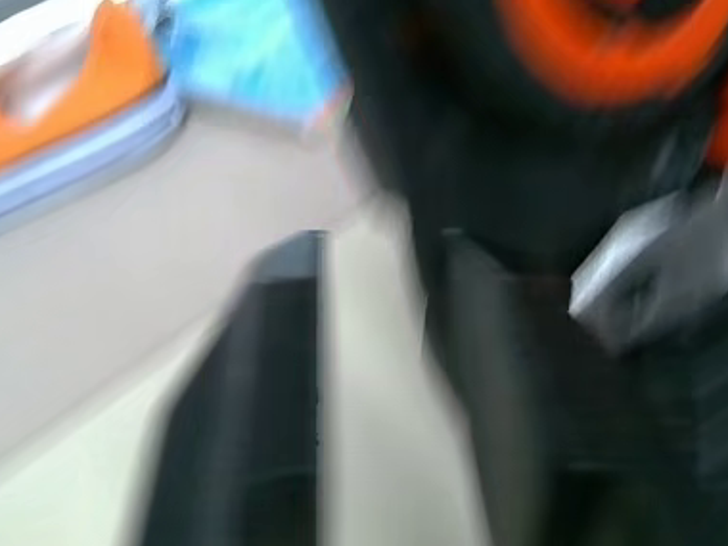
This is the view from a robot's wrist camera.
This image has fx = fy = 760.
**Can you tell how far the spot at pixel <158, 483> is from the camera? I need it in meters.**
Looks like 0.068m.

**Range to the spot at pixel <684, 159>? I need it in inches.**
Somewhere near 4.9in.

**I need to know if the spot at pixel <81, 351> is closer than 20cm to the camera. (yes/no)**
no

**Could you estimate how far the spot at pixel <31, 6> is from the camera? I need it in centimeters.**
The depth is 59.3cm.

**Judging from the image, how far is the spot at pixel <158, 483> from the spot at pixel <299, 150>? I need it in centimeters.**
Around 23.9cm.

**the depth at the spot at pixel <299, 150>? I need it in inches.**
Approximately 11.7in.

